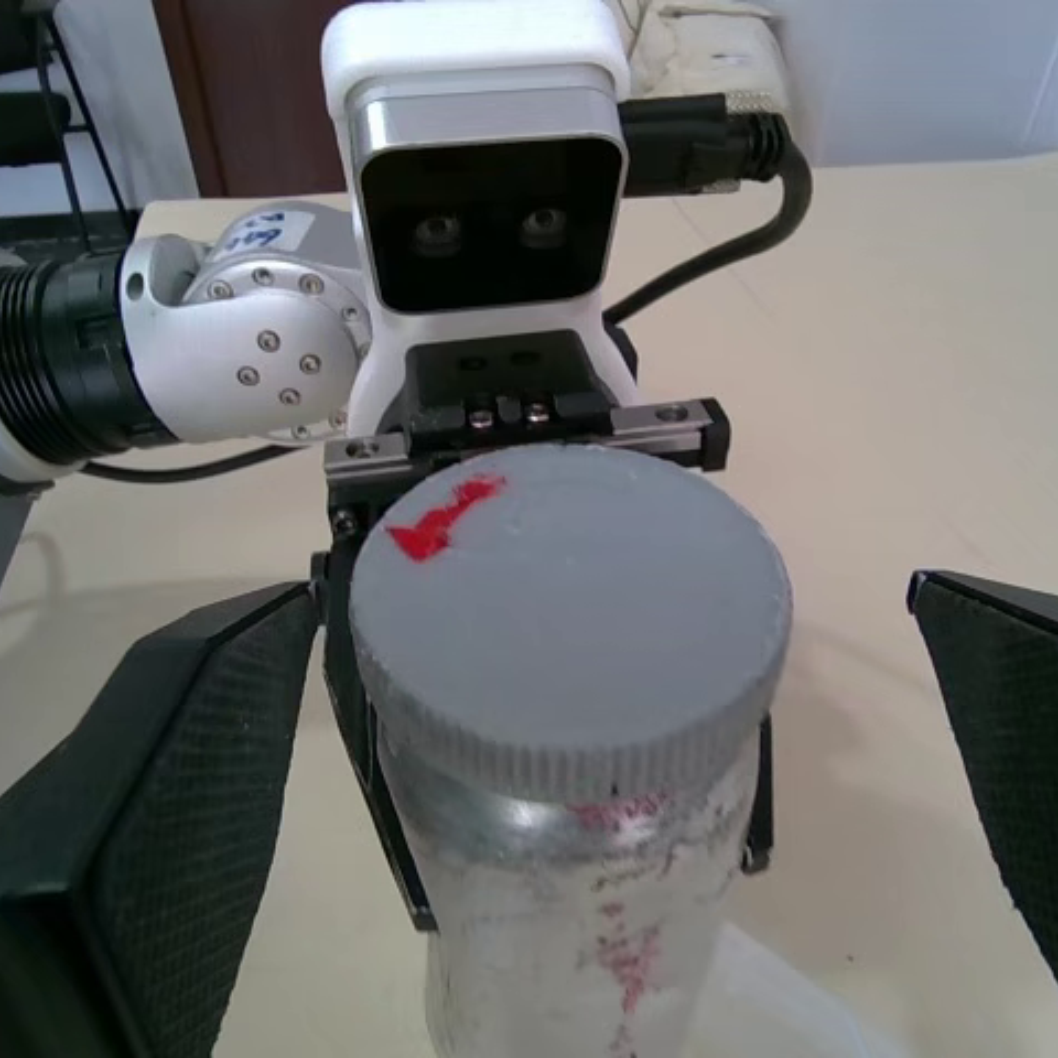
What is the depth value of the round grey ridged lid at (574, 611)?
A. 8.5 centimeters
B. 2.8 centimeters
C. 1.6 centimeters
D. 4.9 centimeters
A

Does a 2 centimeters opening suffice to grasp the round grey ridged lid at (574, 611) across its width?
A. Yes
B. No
B

